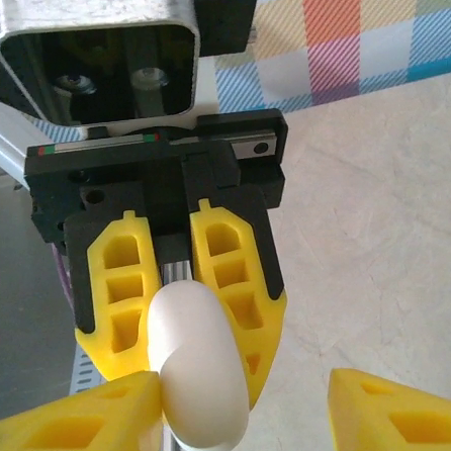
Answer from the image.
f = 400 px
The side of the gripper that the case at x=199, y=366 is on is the left.
